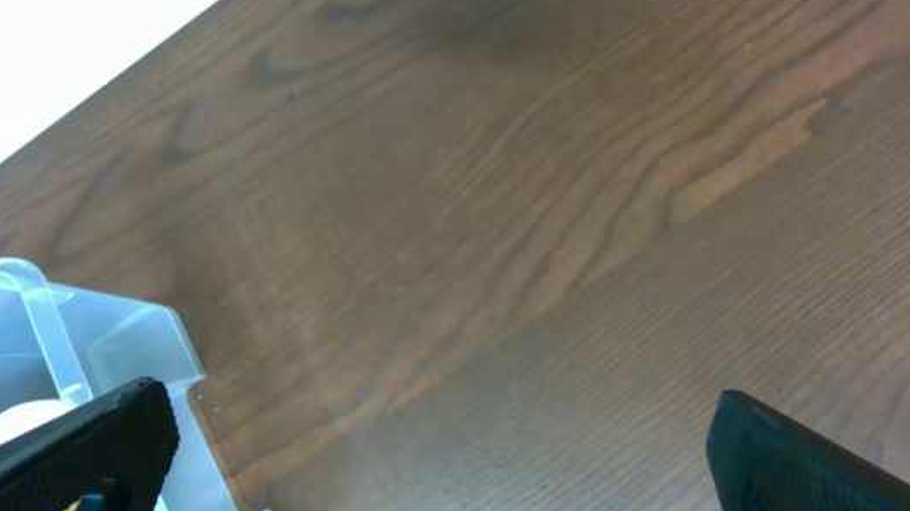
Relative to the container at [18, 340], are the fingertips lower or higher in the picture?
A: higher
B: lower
B
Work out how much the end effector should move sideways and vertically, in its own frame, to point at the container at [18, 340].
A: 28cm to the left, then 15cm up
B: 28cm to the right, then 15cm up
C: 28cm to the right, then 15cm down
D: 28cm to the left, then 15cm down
D
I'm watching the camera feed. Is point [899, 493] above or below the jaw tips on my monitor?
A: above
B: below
B
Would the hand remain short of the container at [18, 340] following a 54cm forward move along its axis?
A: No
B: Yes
A
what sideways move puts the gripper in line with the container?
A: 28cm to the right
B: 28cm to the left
B
